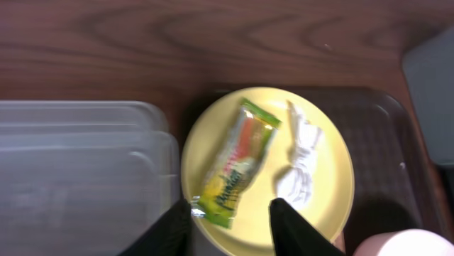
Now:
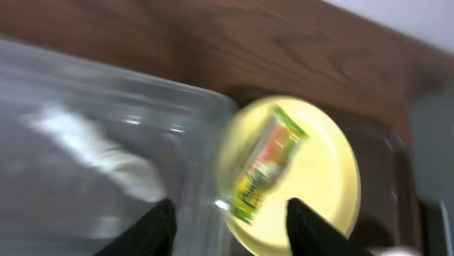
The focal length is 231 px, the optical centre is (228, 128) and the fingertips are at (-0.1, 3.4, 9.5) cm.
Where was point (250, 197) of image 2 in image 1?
[227, 199]
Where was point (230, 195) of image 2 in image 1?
[206, 202]
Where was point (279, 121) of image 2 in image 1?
[248, 114]
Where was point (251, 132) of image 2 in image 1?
[219, 132]
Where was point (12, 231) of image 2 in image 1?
out of view
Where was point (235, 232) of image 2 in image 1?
[214, 240]
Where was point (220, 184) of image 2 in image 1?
[190, 193]
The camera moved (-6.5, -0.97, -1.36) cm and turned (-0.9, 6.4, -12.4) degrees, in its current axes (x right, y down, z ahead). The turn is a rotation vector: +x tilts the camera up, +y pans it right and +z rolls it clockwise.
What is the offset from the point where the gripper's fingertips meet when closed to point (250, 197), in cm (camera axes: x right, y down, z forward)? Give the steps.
Same point in image 1: (227, 199)
Lens distortion: small
With the camera's turn undone = (227, 199) rotated by (0.9, -6.4, 12.4) degrees = (186, 191)
Shift in x = 186 - 250 = -64 px
Pixels from centre = 186 - 228 = -42 px
Depth = (focal length * move right - pixels from centre * move ahead) / shift = (231 * (-6.5) - (-42) * (-1.36)) / (-64) = (-1501.5 - 57.12) / (-64) = -1558.62 / (-64) = 24.4 cm
Right of the camera = (x - centre x) * depth / focal length = (250 - 228) * 24.4 / 231 = 2.3 cm
Down from the camera = (y - centre y) * depth / focal length = (197 - 128) * 24.4 / 231 = 7.3 cm
Offset = (right, down, depth) - fingertips = (2.3, 7.3, 24.4) - (-0.1, 3.4, 9.5) = (2.4, 3.9, 14.9) cm
Between the fingers? no
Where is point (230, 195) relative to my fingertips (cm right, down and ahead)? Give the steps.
Same point in image 1: (206, 202)
Lens distortion: small
With the camera's turn undone = (206, 202) rotated by (0.9, -6.4, 12.4) degrees = (165, 190)
Shift in x = 165 - 230 = -65 px
Pixels from centre = 165 - 228 = -63 px
Depth = (focal length * move right - pixels from centre * move ahead) / shift = (231 * (-6.5) - (-63) * (-1.36)) / (-65) = (-1501.5 - 85.68) / (-65) = -1587.18 / (-65) = 24.4 cm
Right of the camera = (x - centre x) * depth / focal length = (230 - 228) * 24.4 / 231 = 0.2 cm
Down from the camera = (y - centre y) * depth / focal length = (195 - 128) * 24.4 / 231 = 7.1 cm
Offset = (right, down, depth) - fingertips = (0.2, 7.1, 24.4) - (-0.1, 3.4, 9.5) = (0.3, 3.7, 14.9) cm
Between the fingers? no
